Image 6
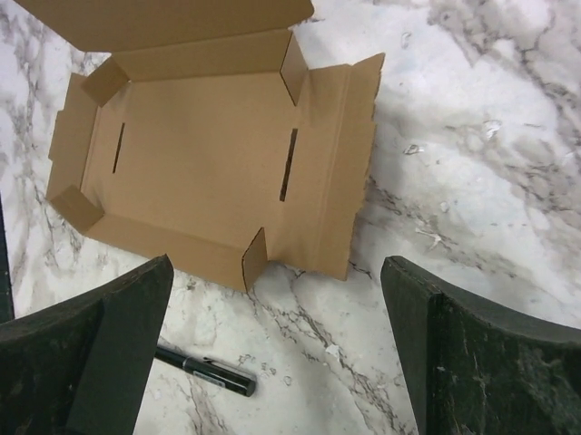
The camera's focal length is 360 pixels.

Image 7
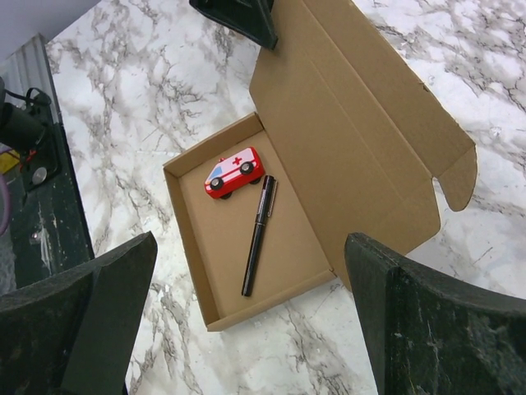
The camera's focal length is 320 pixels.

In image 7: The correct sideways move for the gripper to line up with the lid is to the right.
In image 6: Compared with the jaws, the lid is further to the left in the image.
